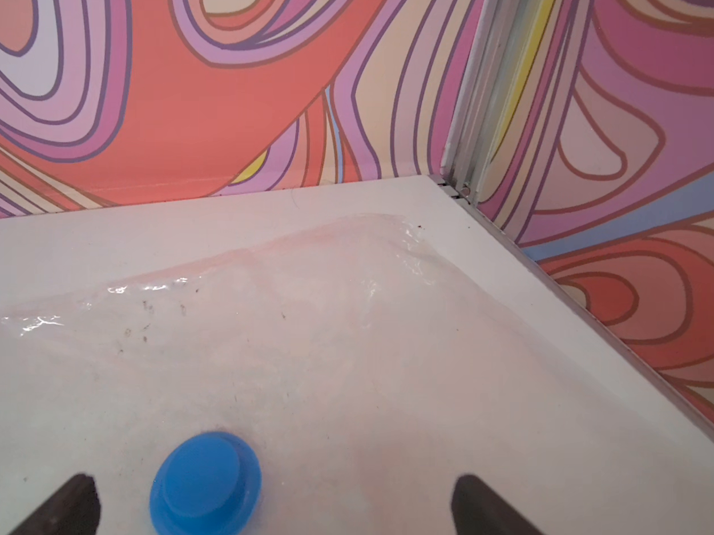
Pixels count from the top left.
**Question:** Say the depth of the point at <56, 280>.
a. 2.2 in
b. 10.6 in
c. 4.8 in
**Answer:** b

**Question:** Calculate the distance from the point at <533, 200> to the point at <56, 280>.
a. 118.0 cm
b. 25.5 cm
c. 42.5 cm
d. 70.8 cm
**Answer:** c

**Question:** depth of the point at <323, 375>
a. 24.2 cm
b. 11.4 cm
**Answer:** a

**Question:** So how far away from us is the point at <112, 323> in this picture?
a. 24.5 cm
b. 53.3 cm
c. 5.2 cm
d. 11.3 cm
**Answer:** a

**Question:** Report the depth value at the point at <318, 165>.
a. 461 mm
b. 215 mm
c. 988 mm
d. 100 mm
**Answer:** a

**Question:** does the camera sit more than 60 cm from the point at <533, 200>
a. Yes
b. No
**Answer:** b

